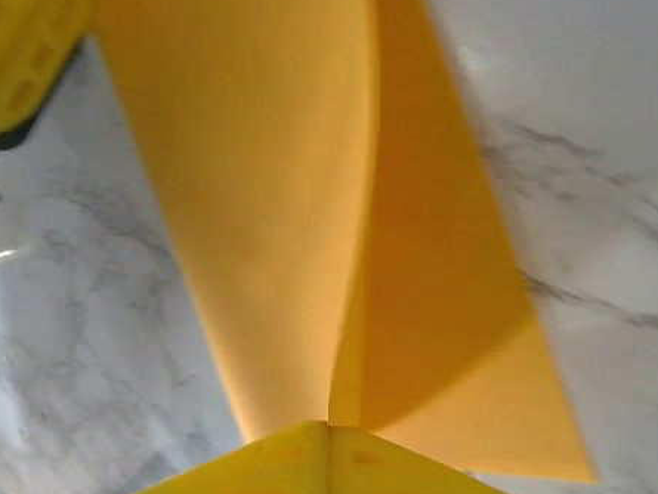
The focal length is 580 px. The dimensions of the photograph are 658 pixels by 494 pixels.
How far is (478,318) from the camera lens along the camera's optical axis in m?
0.107

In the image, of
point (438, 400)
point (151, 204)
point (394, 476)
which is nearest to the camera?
point (394, 476)

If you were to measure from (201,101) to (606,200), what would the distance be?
92 mm

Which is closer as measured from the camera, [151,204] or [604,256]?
[604,256]

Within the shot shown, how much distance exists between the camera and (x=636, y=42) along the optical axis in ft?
0.250

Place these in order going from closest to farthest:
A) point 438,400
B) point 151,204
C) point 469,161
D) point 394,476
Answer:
point 394,476, point 469,161, point 438,400, point 151,204

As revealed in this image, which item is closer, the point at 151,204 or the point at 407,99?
the point at 407,99

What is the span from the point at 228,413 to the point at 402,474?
113mm

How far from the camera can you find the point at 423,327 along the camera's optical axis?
115mm

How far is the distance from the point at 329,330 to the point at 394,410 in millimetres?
22

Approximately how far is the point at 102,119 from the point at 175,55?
0.150ft

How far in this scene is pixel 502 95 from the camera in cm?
9.0

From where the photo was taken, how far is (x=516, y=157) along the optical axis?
0.092 meters

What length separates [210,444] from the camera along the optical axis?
0.632ft

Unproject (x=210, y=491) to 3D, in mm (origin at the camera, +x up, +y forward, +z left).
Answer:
(-30, 71, 14)

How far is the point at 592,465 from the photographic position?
102 mm

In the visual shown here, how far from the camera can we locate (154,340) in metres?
0.195

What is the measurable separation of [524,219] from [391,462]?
44mm

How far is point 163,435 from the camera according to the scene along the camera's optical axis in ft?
0.705

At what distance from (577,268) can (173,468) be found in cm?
17.8

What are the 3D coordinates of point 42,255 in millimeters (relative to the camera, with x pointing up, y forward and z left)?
(-3, 237, 118)

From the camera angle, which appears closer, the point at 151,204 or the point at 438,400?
the point at 438,400

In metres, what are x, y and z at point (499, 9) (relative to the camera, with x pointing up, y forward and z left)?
(0.036, 0.086, -0.026)
